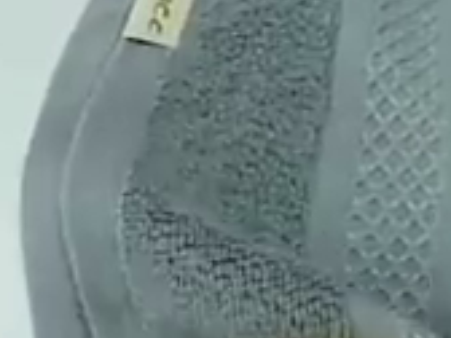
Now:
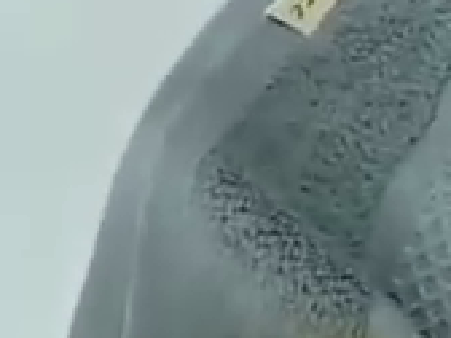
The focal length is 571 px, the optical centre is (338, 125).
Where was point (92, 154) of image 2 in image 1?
out of view
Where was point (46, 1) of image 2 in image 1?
out of view
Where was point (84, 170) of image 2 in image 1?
out of view
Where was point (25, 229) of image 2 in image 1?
out of view
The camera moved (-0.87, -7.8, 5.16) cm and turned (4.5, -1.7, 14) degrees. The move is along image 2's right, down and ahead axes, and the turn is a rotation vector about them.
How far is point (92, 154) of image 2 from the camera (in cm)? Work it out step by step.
Match in image 1: out of view, so can't triangulate
Depth by eye ≈ 16.0 cm
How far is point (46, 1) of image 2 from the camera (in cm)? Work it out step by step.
Match in image 1: out of view, so can't triangulate
Depth by eye ≈ 20.1 cm
